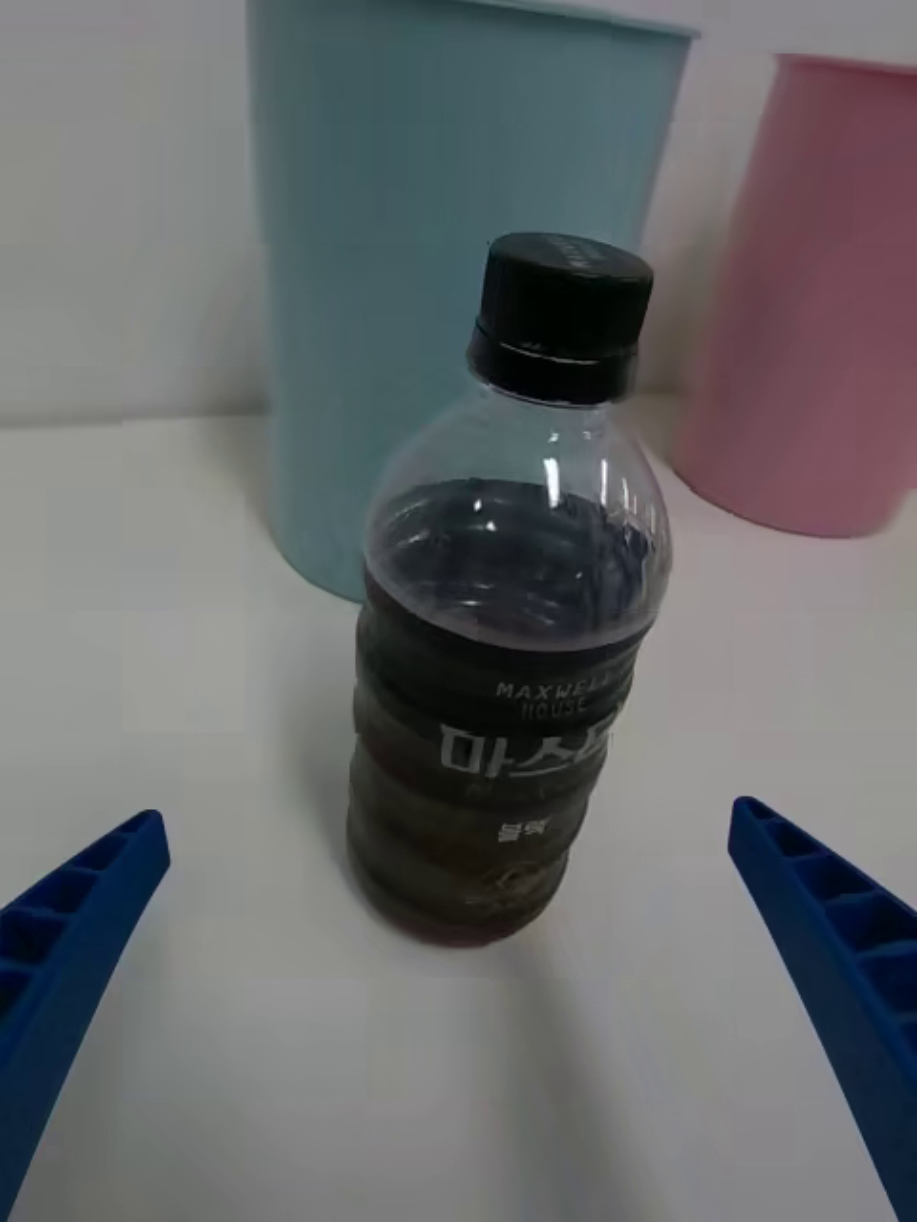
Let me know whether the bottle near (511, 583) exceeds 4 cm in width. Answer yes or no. Yes
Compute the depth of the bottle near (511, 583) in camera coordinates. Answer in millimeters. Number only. 142
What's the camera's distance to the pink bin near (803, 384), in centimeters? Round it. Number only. 40
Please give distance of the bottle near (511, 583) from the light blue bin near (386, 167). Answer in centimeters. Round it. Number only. 16
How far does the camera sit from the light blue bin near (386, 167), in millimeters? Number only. 232
